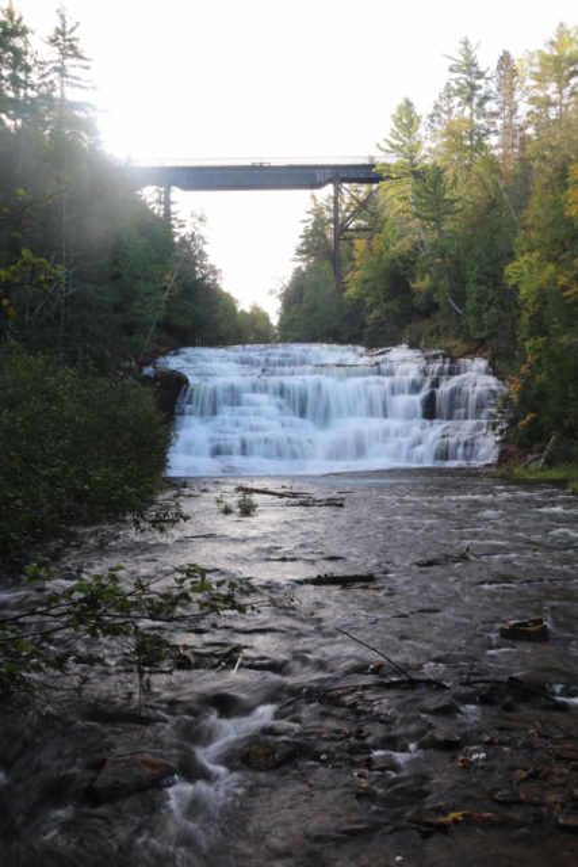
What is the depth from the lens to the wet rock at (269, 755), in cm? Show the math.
Edge pixels: (242, 753), (297, 753)
True span parallel to the image plane ≈ 25.2 cm
Apparent span = 297 − 242 = 55 px
Focal length ≈ 650 px
Distance from the camera = focal length × true span / apparent span = 650 × 25.2 / 55 = 297.8 cm
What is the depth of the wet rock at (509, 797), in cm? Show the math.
Edge pixels: (493, 797), (521, 797)
True span parallel to the image plane ≈ 10.8 cm
Apparent span = 521 − 493 = 28 px
Distance from the camera = focal length × true span / apparent span = 650 × 10.8 / 28 = 250.7 cm
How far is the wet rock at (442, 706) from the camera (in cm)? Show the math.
Edge pixels: (421, 712), (458, 704)
True span parallel to the image plane ≈ 19.7 cm
Apparent span = √((458 − 421)² + (712 − 704)²) = 38 px
Distance from the camera = focal length × true span / apparent span = 650 × 19.7 / 38 = 337.0 cm
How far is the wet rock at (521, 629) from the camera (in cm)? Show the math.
Edge pixels: (499, 633), (549, 629)
True span parallel to the image plane ≈ 34.6 cm
Apparent span = √((549 − 499)² + (633 − 629)²) = 50 px
Distance from the camera = focal length × true span / apparent span = 650 × 34.6 / 50 = 449.8 cm
